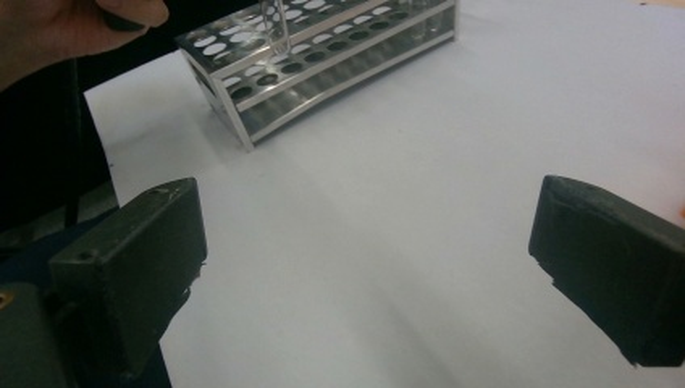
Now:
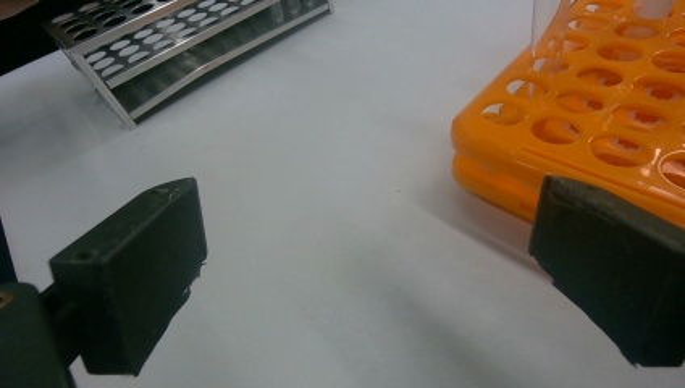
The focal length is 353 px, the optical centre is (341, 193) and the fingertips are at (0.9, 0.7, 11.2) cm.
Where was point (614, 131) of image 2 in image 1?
out of view
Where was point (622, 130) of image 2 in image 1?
out of view
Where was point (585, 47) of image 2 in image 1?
out of view
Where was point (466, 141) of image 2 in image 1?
out of view
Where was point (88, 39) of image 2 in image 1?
[229, 64]
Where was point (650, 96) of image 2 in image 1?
out of view
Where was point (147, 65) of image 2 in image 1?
[276, 90]
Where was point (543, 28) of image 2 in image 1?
out of view
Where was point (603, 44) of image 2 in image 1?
out of view
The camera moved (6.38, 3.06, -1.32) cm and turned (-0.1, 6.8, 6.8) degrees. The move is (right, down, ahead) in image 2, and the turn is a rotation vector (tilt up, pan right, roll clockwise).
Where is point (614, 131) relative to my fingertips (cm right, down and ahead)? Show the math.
Same point in image 1: out of view, so can't triangulate
Estimated depth ~ 13.4 cm
Right of the camera = (x - centre x) * depth / focal length = (614 - 341) * 13.4 / 353 = 10.4 cm
Down from the camera = (y - centre y) * depth / focal length = (131 - 193) * 13.4 / 353 = -2.4 cm
From the fingertips = (right, down, depth) - fingertips = (10.4, -2.4, 13.4) - (0.9, 0.7, 11.2) = (9.5, -3.1, 2.2) cm
Would closing now pinch that exact spot? no
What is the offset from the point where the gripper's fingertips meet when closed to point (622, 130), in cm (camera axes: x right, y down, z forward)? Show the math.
Same point in image 1: out of view, so can't triangulate
Estimated depth ~ 13.4 cm
Right of the camera = (x - centre x) * depth / focal length = (622 - 341) * 13.4 / 353 = 10.7 cm
Down from the camera = (y - centre y) * depth / focal length = (130 - 193) * 13.4 / 353 = -2.4 cm
From the fingertips = (right, down, depth) - fingertips = (10.7, -2.4, 13.4) - (0.9, 0.7, 11.2) = (9.8, -3.1, 2.2) cm
Would closing now pinch that exact spot? no
